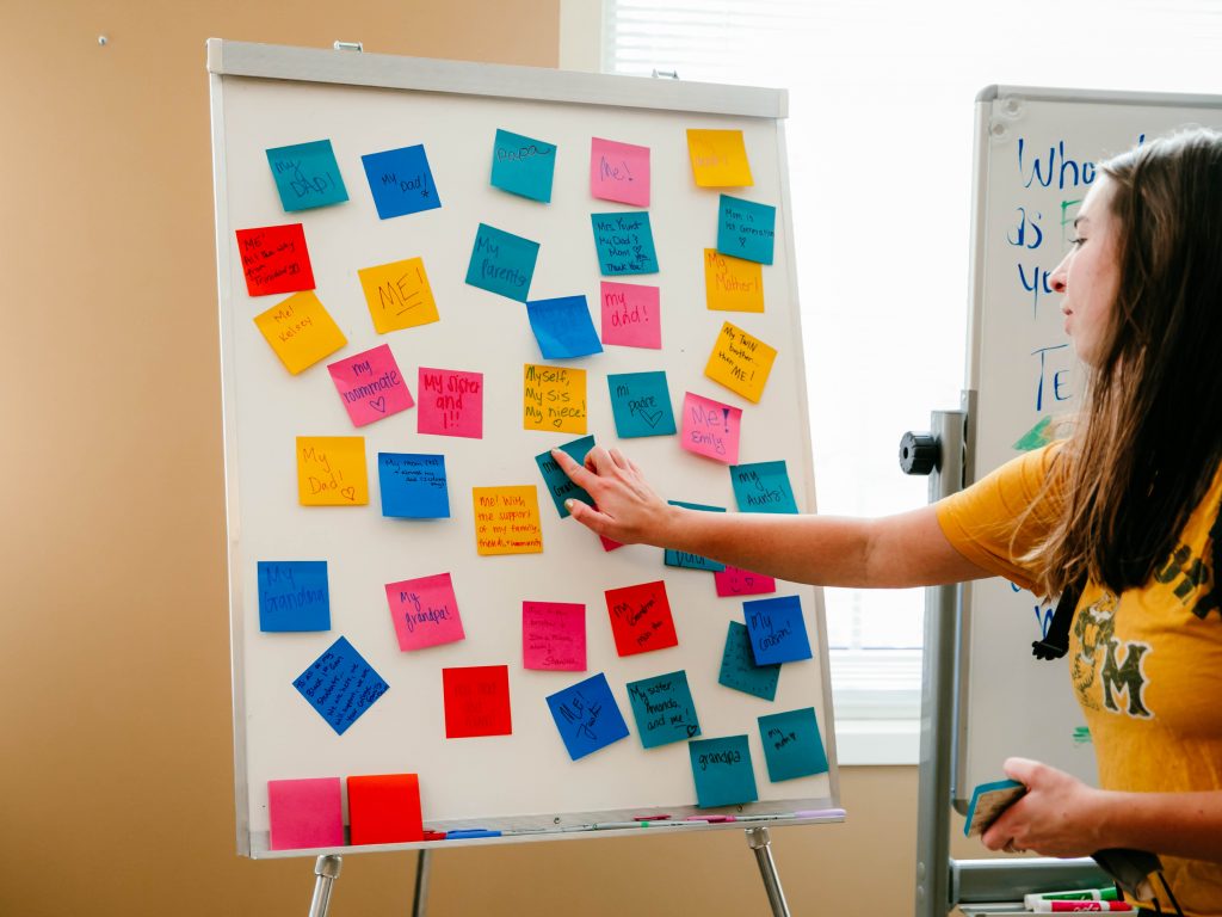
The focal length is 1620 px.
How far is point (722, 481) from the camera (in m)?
1.93
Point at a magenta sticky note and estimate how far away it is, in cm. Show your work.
Pixel: (424, 611)
Opposite edges: (401, 580), (448, 642)
Apparent span = sqrt((448 - 401)^2 + (642 - 580)^2) = 78 px
Physical span: about 8.6 cm
Distance from the camera = focal length * physical span / apparent span = 1620 * 8.6 / 78 = 178.6 cm
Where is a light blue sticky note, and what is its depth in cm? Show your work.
Pixel: (587, 717)
Opposite edges: (579, 681), (596, 751)
Apparent span = sqrt((596 - 579)^2 + (751 - 681)^2) = 72 px
Physical span: about 8.2 cm
Distance from the camera = focal length * physical span / apparent span = 1620 * 8.2 / 72 = 184.5 cm
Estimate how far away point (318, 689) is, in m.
1.78
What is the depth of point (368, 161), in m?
1.84
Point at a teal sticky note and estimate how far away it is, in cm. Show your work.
Pixel: (307, 174)
Opposite edges: (267, 151), (346, 199)
Apparent span = sqrt((346 - 267)^2 + (199 - 151)^2) = 92 px
Physical span: about 10.4 cm
Distance from the camera = focal length * physical span / apparent span = 1620 * 10.4 / 92 = 183.1 cm
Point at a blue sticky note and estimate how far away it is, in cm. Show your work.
Pixel: (341, 684)
Opposite edges: (332, 645), (352, 722)
Apparent span = sqrt((352 - 332)^2 + (722 - 645)^2) = 80 px
Physical span: about 8.9 cm
Distance from the camera = focal length * physical span / apparent span = 1620 * 8.9 / 80 = 180.2 cm
